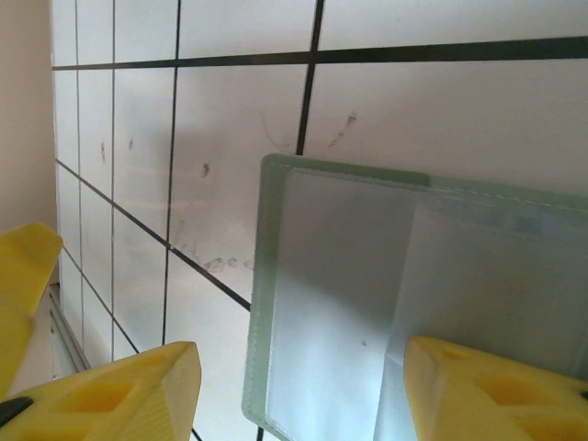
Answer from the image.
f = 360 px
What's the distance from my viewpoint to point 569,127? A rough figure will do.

About 7 cm.

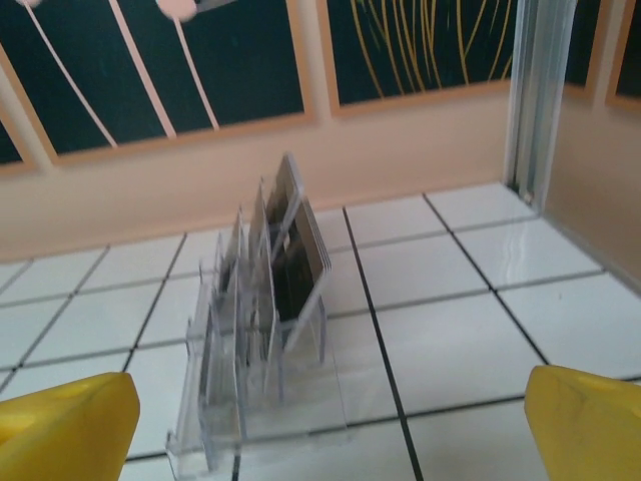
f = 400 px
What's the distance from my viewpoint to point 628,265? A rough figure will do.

About 36 cm.

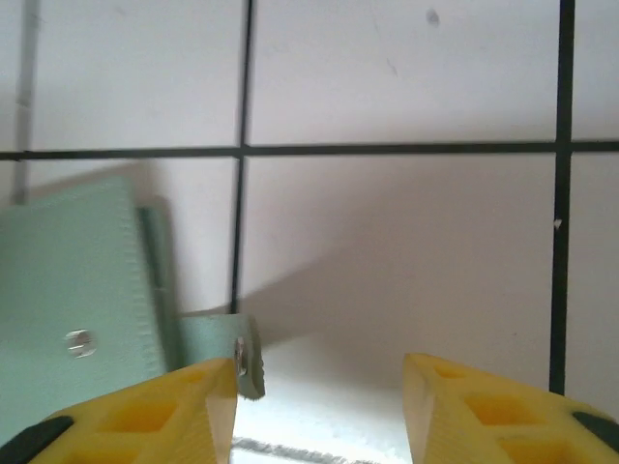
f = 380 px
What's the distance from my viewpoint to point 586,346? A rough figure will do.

About 10 cm.

